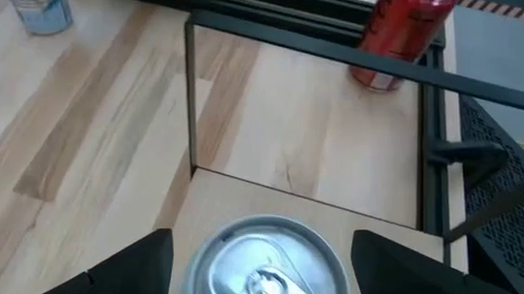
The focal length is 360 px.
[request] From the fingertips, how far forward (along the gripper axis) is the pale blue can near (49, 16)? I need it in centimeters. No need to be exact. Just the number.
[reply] 34
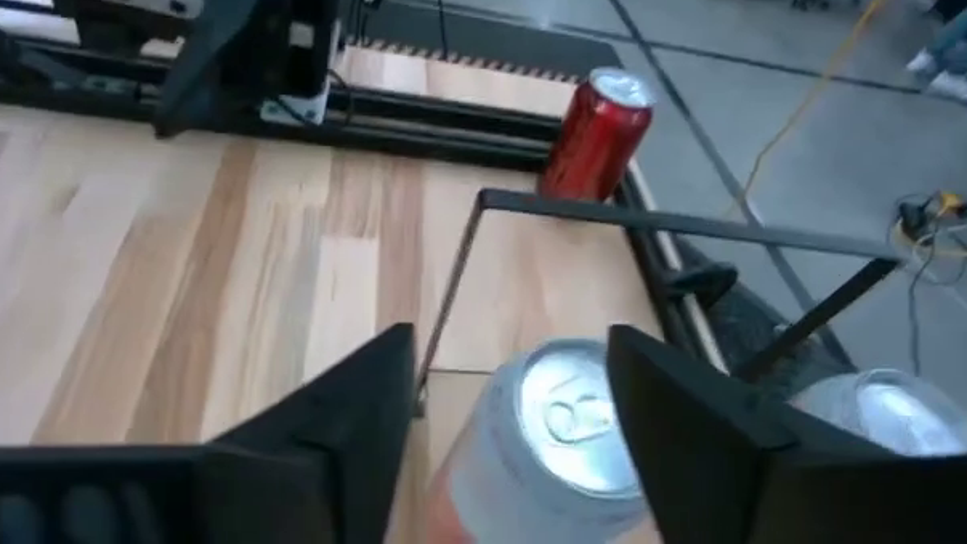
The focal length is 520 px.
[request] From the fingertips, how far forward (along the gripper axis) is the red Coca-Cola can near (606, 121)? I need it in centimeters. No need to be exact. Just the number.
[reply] 32
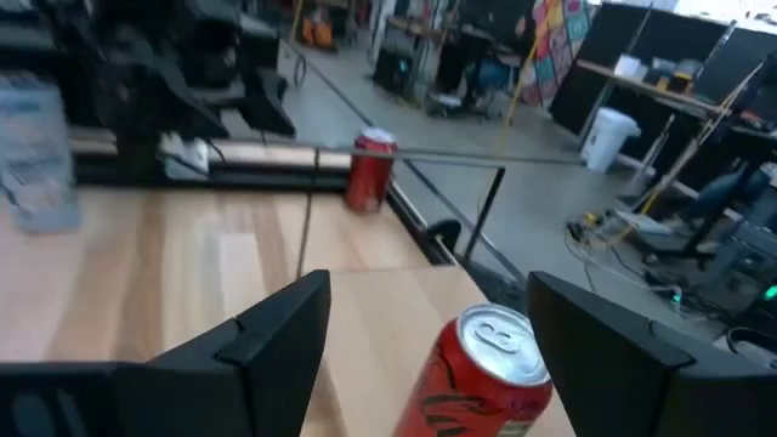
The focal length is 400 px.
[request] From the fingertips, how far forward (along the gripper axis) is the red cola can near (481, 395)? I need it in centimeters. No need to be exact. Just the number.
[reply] 5
